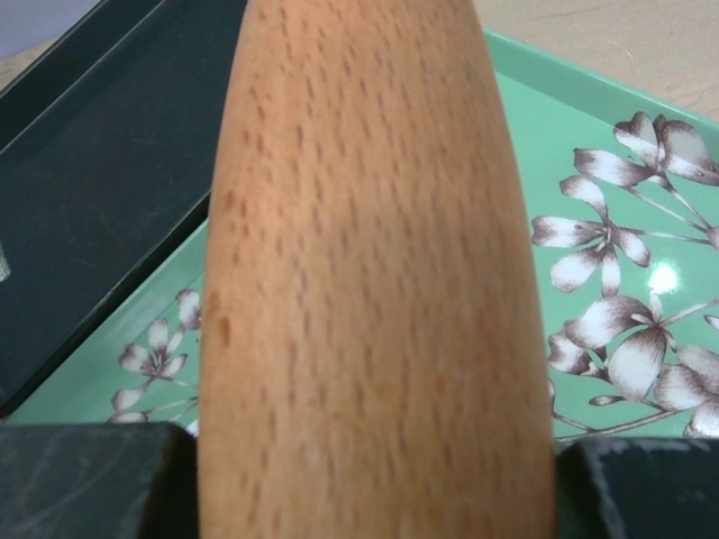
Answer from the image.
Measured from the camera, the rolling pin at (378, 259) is 6.6 centimetres away.
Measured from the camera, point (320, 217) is 6.7 centimetres away.
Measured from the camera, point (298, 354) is 6.4 centimetres away.
